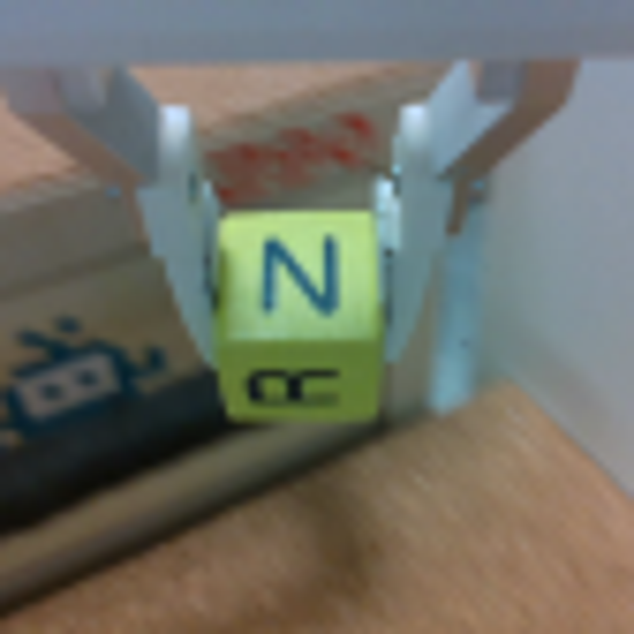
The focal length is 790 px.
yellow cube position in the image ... (298, 320)
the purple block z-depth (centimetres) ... Purple block not visible
